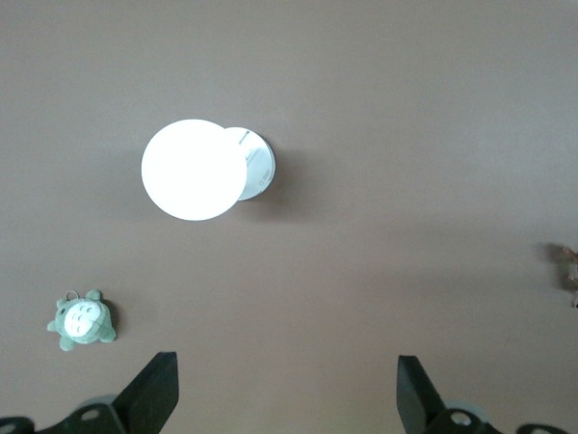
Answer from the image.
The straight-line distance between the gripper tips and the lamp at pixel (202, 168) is 30.9 centimeters.
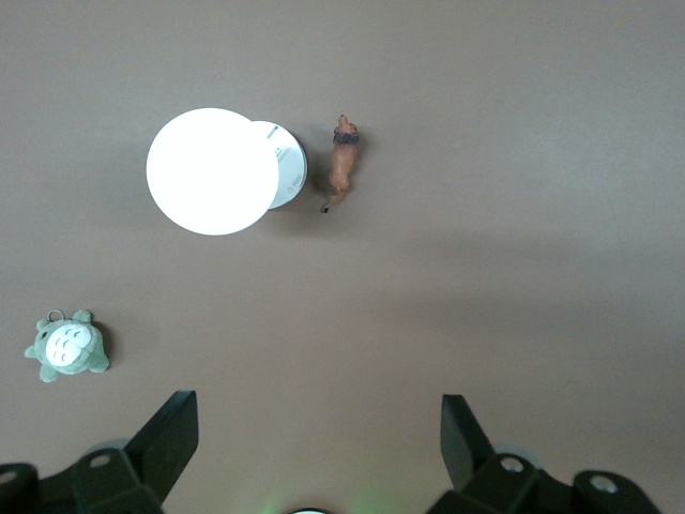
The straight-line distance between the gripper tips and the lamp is 27.3 centimeters.
